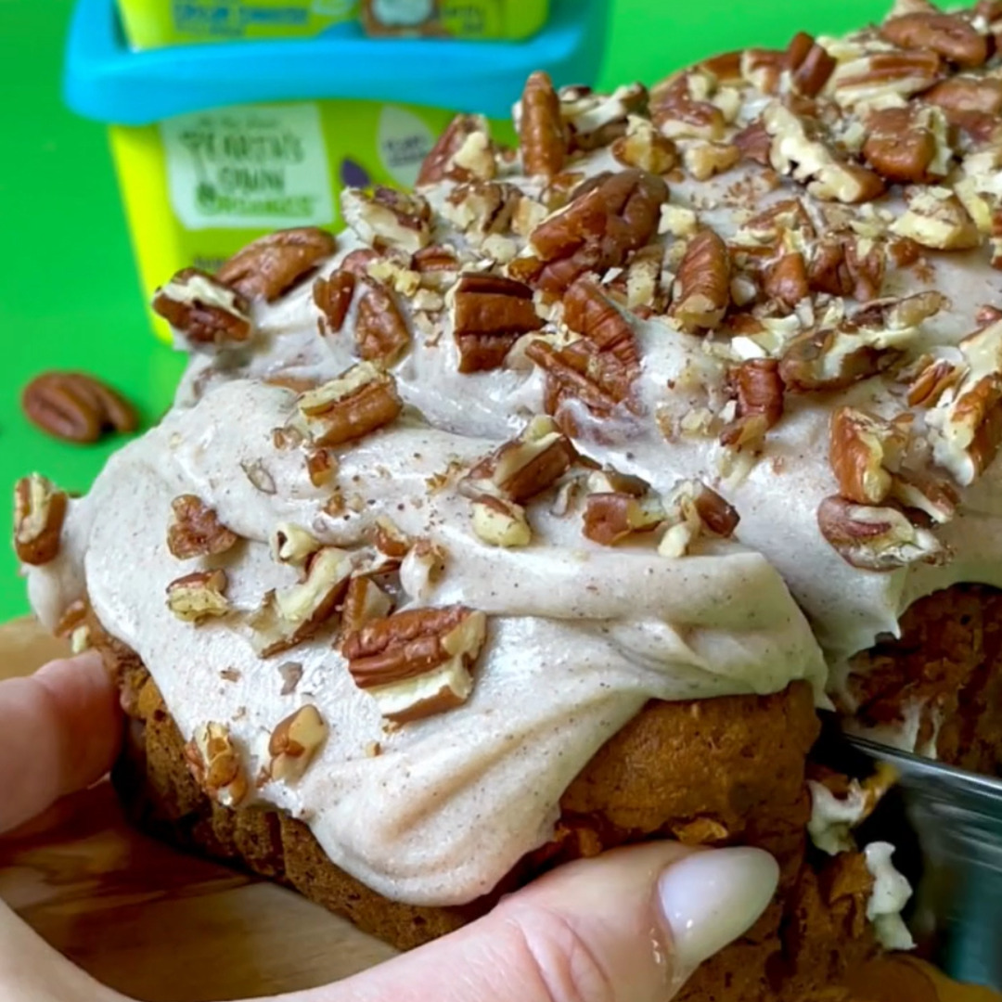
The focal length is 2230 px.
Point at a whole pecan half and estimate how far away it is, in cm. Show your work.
Location: (417, 660)
Edges: (353, 679), (486, 637)
Size in the image = √((486 - 353)² + (679 - 637)²) = 139 px
Real size ≈ 1.8 cm
Distance from the camera = focal length × real size / size in the image = 2230 × 1.8 / 139 = 28.9 cm
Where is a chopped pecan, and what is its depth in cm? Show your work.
Location: (594, 229)
Edges: (522, 279), (664, 184)
Size in the image = √((664 - 522)² + (279 - 184)²) = 171 px
Real size ≈ 2.6 cm
Distance from the camera = focal length × real size / size in the image = 2230 × 2.6 / 171 = 33.9 cm
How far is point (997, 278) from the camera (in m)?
0.332
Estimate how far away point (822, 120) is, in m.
0.369
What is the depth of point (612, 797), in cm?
28.7
